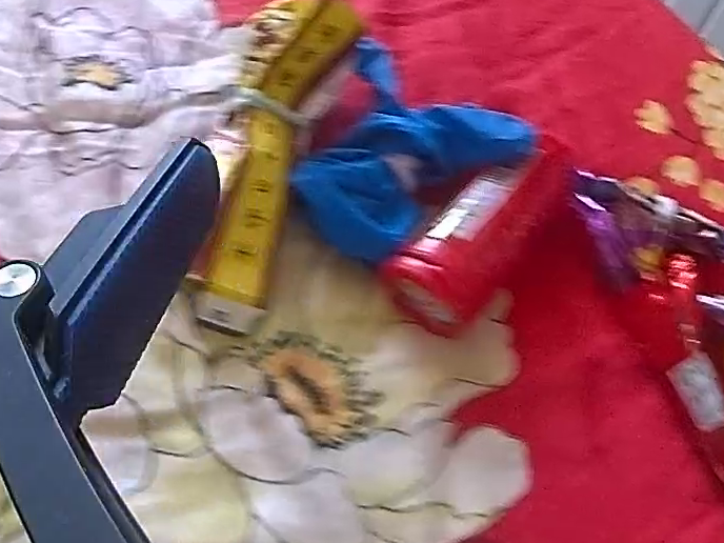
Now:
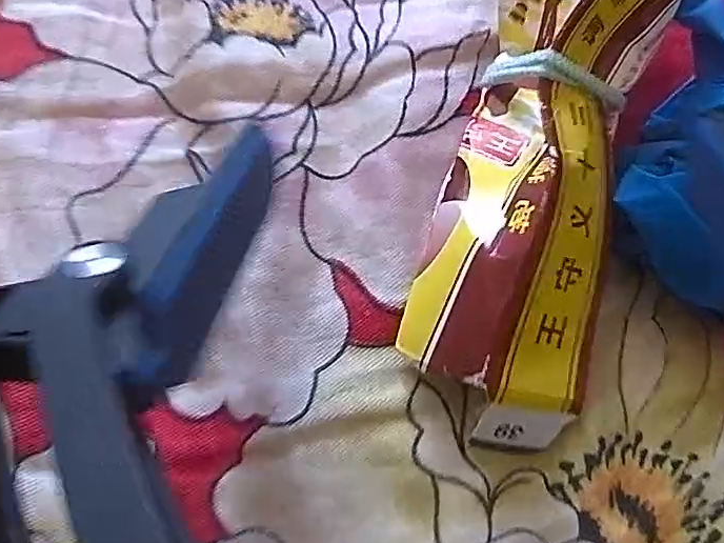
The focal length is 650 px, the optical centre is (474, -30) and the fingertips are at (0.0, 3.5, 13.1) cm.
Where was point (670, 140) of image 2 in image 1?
[339, 147]
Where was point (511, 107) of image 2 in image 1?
[233, 124]
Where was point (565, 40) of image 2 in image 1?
[265, 84]
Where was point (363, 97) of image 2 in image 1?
[155, 121]
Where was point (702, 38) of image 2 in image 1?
[374, 86]
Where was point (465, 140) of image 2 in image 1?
[214, 147]
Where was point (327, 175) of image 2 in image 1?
[131, 166]
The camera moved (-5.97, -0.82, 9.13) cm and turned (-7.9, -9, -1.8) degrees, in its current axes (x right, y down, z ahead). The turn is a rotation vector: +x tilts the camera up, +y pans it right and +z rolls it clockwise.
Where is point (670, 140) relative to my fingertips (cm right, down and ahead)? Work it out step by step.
In image 1: (339, 147)
Lens distortion: too large to triangulate
Depth by eye ≈ 14.0 cm
Right of the camera ≈ 4.5 cm
Down from the camera ≈ 3.9 cm
Offset = (right, down, depth) - fingertips = (4.5, 3.9, 14.0) - (0.0, 3.5, 13.1) = (4.5, 0.4, 0.9) cm
Between the fingers? maybe
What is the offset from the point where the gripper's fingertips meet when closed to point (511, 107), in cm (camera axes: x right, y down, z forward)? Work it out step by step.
In image 1: (233, 124)
Lens distortion: too large to triangulate
Depth by eye ≈ 13.8 cm
Right of the camera = (x - centre x) * depth / focal length = (511 - 474) * 13.8 / 650 = 0.8 cm
Down from the camera = (y - centre y) * depth / focal length = (107 - (-30)) * 13.8 / 650 = 2.9 cm
Offset = (right, down, depth) - fingertips = (0.8, 2.9, 13.8) - (0.0, 3.5, 13.1) = (0.8, -0.6, 0.7) cm
Between the fingers? maybe
